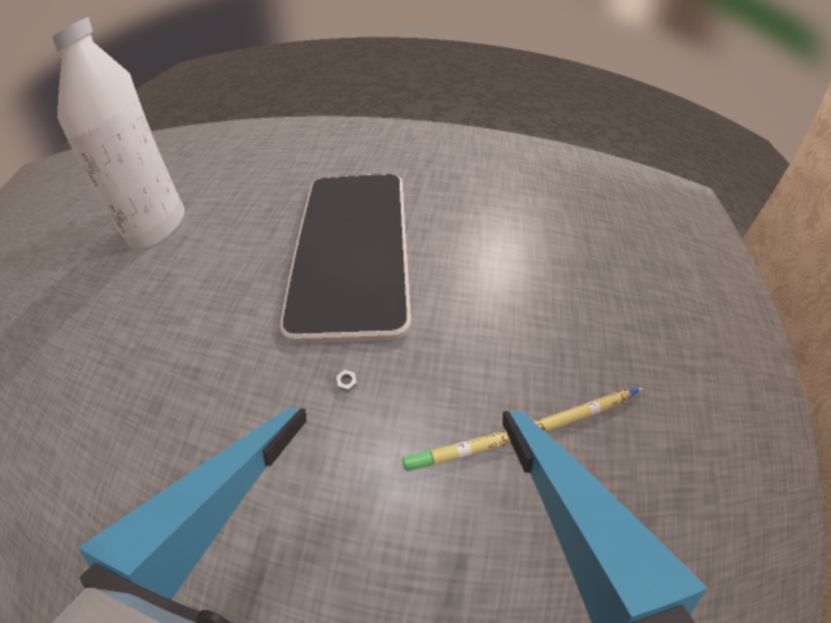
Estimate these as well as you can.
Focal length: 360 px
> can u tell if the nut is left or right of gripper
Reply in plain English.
Left, no doubt.
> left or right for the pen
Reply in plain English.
Right.
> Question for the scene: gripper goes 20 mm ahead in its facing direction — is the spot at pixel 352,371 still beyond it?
Yes.
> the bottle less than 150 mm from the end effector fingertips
No.
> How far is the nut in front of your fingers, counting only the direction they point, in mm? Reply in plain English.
45 mm along the approach axis.
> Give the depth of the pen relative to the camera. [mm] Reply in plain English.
Looks like 162 mm.
